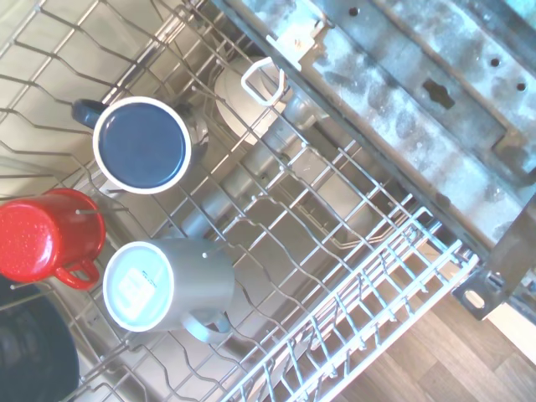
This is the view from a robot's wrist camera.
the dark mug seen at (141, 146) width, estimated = 10.1 centimeters
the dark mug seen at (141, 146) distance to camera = 44.3 centimeters
